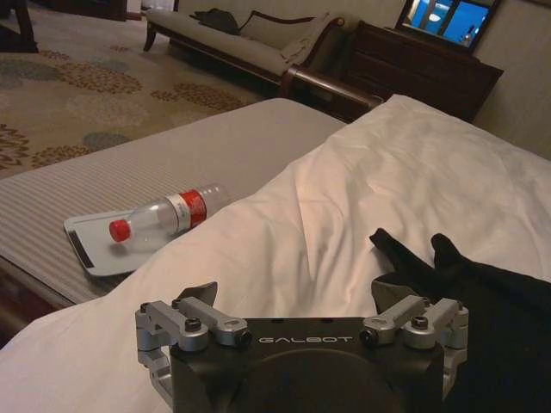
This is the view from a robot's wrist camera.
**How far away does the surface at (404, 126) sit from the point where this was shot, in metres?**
1.022 metres

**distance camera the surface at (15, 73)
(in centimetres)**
195.2 centimetres

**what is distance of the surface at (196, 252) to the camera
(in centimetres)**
29.5 centimetres

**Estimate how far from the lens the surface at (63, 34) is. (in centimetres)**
277.5 centimetres

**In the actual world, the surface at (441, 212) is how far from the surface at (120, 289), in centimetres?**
48.4 centimetres

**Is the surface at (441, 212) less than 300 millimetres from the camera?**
no

